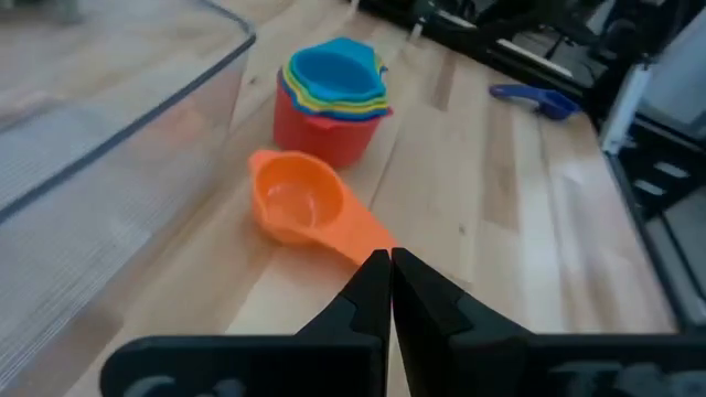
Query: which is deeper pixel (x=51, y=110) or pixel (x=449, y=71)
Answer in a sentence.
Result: Comparing how far pixel (x=51, y=110) and pixel (x=449, y=71) are from the camera, the farther is pixel (x=449, y=71).
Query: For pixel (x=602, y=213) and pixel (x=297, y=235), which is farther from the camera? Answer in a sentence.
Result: Of pixel (x=602, y=213) and pixel (x=297, y=235), the one sitting further away is pixel (x=602, y=213).
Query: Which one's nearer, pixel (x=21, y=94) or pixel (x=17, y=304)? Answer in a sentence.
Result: For pixel (x=21, y=94) versus pixel (x=17, y=304), closer to the camera is pixel (x=17, y=304).
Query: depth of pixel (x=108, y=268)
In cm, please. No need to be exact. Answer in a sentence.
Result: The estimated depth of pixel (x=108, y=268) from the camera is 18 cm.
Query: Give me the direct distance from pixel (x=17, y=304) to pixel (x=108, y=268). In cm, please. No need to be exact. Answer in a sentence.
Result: The estimated distance from pixel (x=108, y=268) to pixel (x=17, y=304) is 4 cm.
